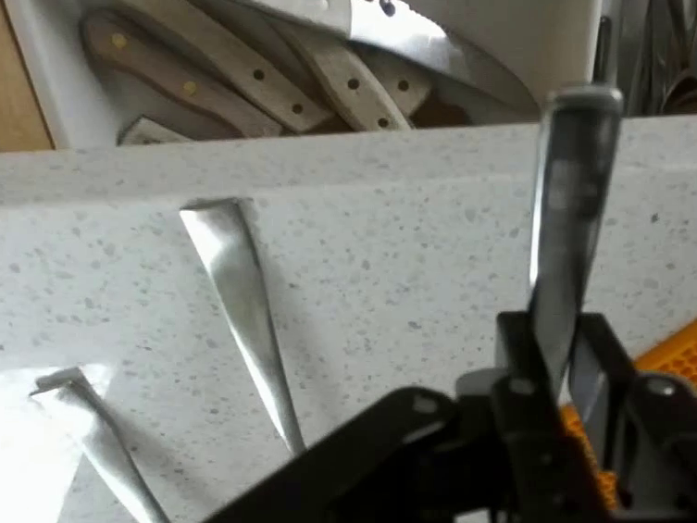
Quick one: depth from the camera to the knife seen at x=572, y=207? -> About 13.7 centimeters
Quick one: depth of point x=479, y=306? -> About 23.5 centimeters
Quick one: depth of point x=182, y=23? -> About 32.1 centimeters
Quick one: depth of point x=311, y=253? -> About 22.1 centimeters
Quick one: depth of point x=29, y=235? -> About 21.8 centimeters
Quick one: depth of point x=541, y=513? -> About 8.3 centimeters
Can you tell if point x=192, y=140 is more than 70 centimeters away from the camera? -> Nope
